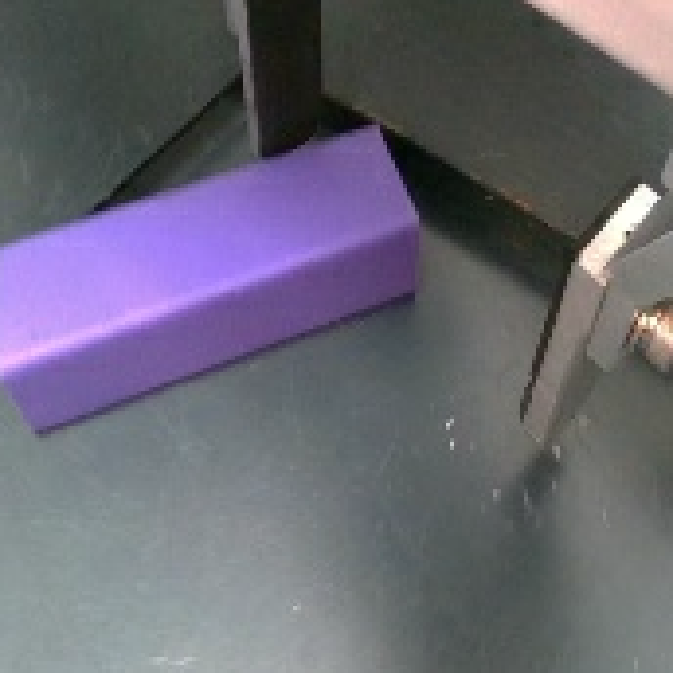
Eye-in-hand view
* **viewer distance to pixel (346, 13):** 7.5 inches
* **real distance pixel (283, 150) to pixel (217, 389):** 2.3 inches
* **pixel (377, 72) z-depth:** 7.3 inches
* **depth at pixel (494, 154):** 6.6 inches
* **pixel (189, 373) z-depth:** 6.1 inches
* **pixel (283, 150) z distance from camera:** 7.1 inches
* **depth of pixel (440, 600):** 4.9 inches
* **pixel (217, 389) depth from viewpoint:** 6.1 inches
